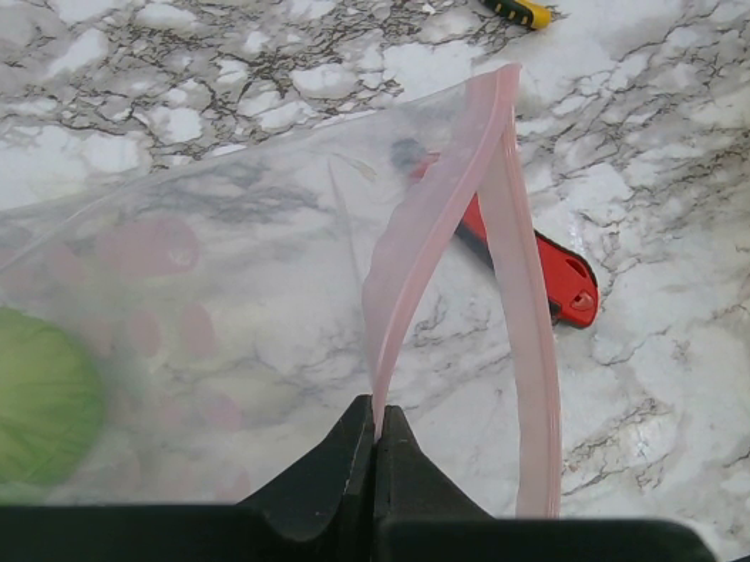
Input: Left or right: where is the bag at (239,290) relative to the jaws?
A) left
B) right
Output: A
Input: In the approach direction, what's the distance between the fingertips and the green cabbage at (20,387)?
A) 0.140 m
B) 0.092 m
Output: B
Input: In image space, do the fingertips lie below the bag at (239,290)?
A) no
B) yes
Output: B
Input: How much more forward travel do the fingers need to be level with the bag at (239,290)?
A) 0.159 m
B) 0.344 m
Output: A
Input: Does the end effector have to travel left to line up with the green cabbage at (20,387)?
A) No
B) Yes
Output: B
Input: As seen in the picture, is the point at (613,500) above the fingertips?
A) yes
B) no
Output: B
